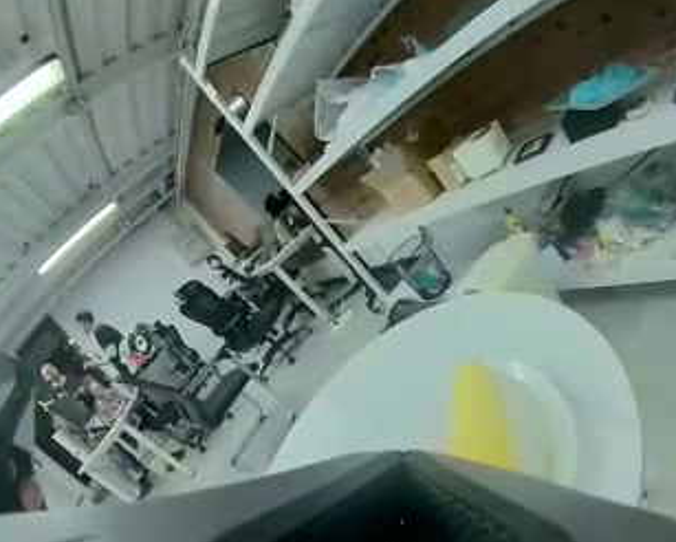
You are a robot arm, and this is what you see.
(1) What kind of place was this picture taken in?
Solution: It was taken indoors, in a cluttered office or workshop with a ribbed ceiling.
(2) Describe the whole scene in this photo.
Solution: The tilted view shows a workroom with a round white table in front, holding a blurry yellow object next to a pale round shape. White shelves with boxes, plastic bags and other clutter stand behind it. Farther back are desks, black office chairs and a few people.
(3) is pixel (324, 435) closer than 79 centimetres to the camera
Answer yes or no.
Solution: yes
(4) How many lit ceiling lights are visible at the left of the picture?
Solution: Two lights
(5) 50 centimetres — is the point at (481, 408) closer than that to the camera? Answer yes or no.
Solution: yes
